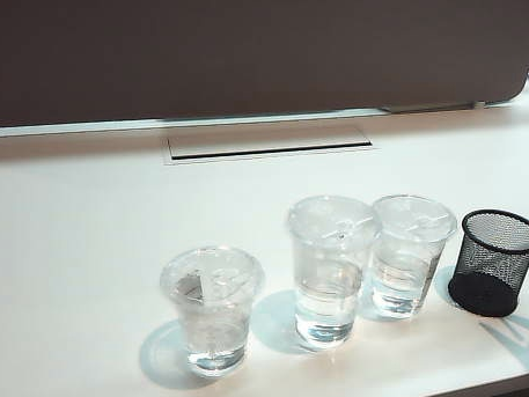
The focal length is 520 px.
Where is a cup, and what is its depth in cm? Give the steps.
Position in the image: (211, 282)
Edge pixels: (200, 248), (241, 361)
Size in pixels = sqrt((241 - 200)^2 + (361 - 248)^2) = 120 px
True size ≈ 12.3 cm
Distance from the camera = focal length * true size / size in pixels = 520 * 12.3 / 120 = 53.3 cm
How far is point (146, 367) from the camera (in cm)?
53.7
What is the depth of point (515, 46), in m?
1.13
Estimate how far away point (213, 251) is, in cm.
52.2
